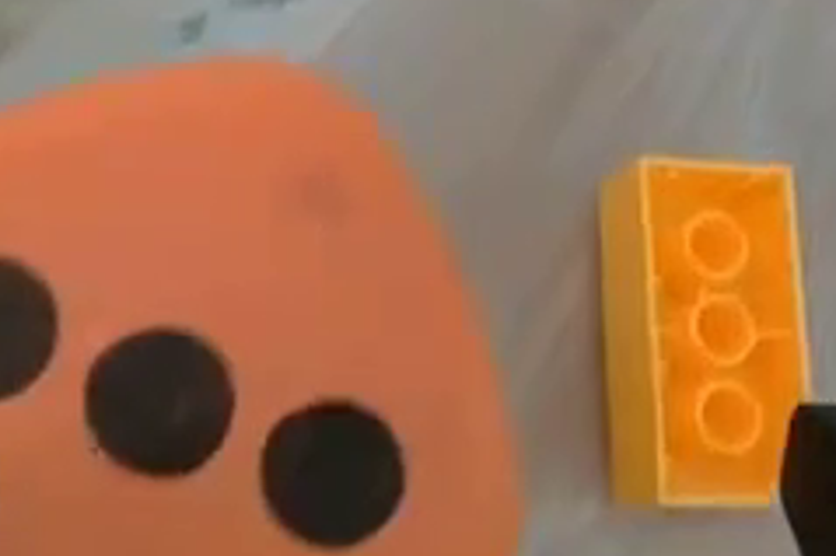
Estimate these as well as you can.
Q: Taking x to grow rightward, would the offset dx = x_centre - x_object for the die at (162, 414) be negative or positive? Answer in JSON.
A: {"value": "positive"}
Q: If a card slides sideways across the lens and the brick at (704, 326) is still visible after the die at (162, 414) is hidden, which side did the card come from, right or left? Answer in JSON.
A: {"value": "left"}
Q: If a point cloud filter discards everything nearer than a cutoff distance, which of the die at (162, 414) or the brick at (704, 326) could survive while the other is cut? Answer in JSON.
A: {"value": "the brick"}
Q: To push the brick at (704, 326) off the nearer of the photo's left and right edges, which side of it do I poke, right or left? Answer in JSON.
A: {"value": "left"}
